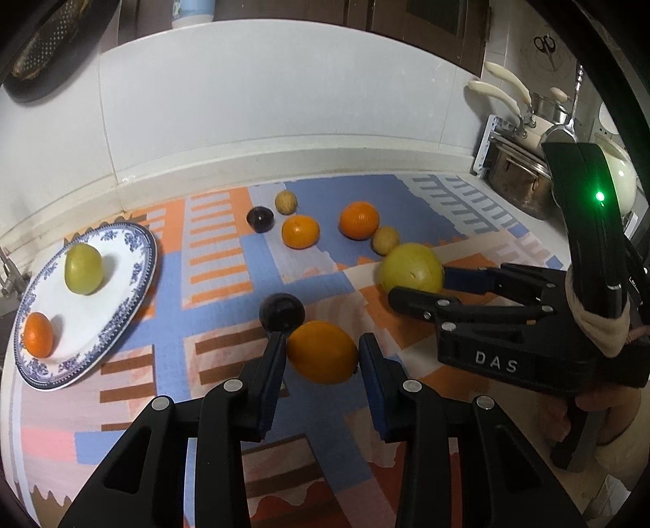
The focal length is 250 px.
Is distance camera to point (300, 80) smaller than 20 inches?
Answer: yes
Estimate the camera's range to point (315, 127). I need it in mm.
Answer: 332 millimeters
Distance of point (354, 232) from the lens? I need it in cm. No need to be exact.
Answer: 24 centimeters
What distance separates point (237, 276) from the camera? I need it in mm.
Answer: 205 millimeters
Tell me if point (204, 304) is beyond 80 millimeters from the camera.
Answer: yes
